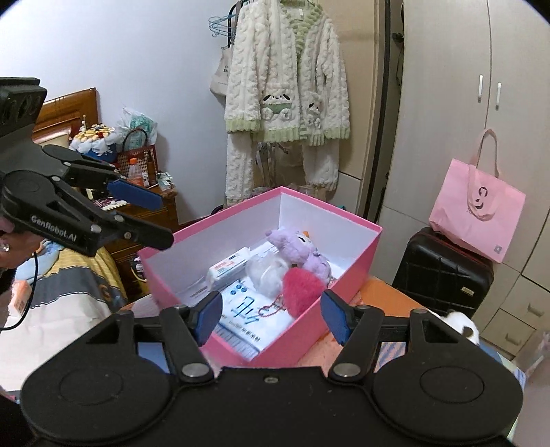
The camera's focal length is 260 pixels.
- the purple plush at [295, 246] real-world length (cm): 10.6
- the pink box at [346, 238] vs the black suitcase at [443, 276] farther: black suitcase
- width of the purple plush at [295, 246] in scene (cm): 4.4
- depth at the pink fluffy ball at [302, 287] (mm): 315
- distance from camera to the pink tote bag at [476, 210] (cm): 64.5
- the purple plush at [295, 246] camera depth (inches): 13.8
